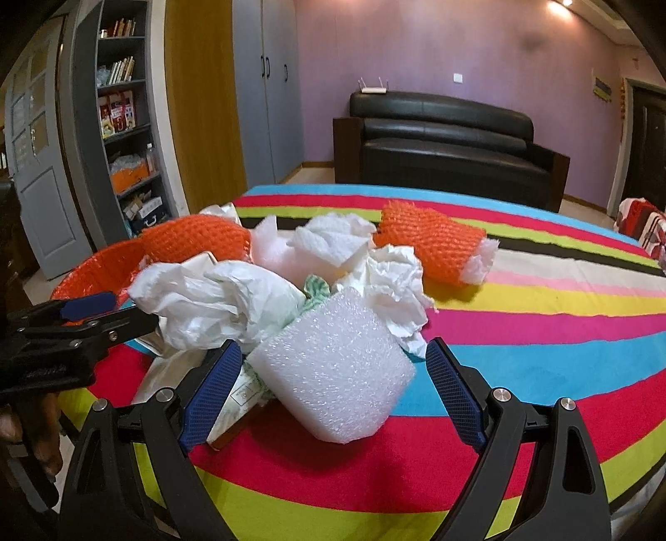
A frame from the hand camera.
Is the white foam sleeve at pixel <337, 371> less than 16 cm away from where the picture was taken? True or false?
True
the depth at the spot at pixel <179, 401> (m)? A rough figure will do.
0.07
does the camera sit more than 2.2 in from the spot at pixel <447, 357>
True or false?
True
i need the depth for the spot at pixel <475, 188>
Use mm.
1532
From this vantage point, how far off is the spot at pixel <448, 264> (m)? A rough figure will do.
0.22
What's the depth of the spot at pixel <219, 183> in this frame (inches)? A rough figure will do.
55
